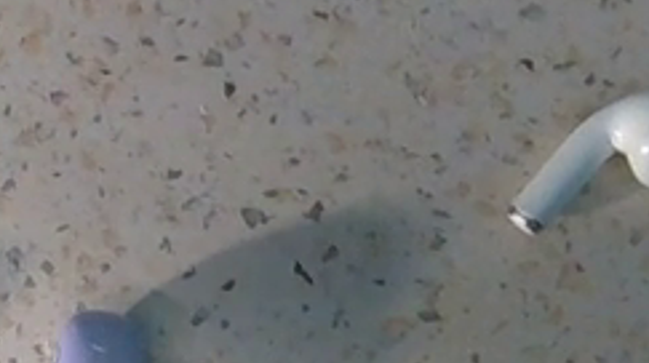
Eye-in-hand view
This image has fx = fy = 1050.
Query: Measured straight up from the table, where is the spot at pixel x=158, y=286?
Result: Relative to the table, the height of the spot at pixel x=158, y=286 is 0.0 inches.
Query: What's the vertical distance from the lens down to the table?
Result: The lens's height over the table is 6.7 inches.
